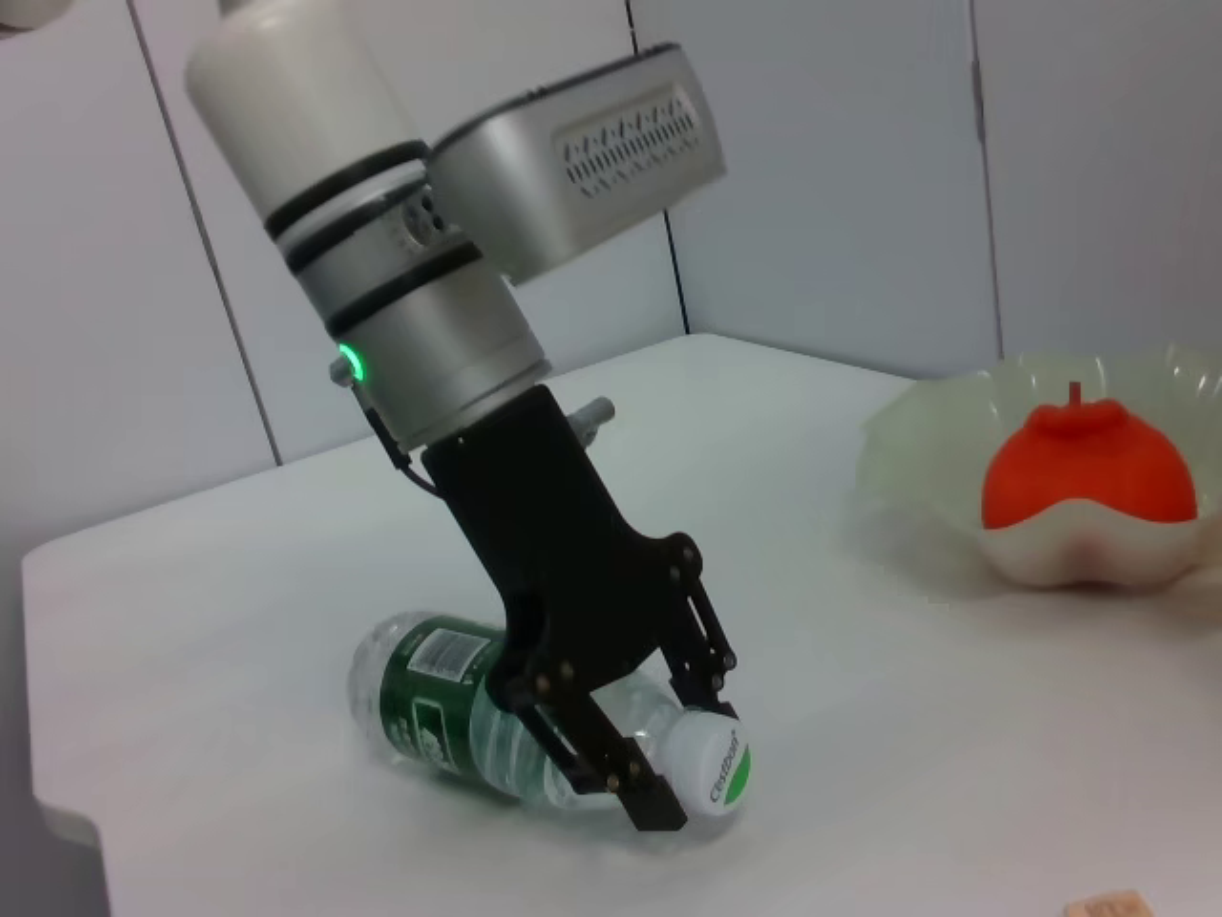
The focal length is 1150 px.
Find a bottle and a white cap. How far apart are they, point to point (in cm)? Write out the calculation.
Bottle: at (422, 705), depth ≈ 43.7 cm
White cap: at (707, 753), depth ≈ 39.1 cm
Gap across the image ≈ 10.4 cm
Depth gap = 43.7 − 39.1 = 4.6 cm
Total distance = √(gap across the image² + depth gap²) = √(10.4² + 4.6²) = 11.4 cm
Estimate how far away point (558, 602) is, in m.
0.359
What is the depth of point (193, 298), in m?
0.890
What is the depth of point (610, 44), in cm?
101.3
